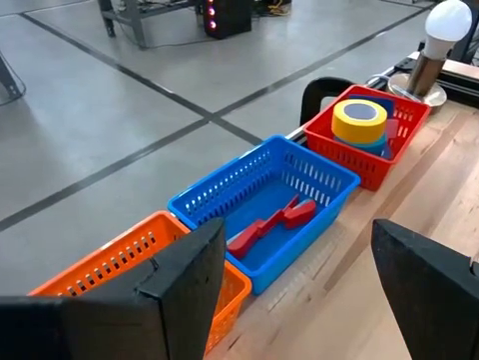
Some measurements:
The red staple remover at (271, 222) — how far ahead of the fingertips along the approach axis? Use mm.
202 mm
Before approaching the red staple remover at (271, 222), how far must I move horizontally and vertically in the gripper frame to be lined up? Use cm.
Left 1.1 cm, down 9.6 cm
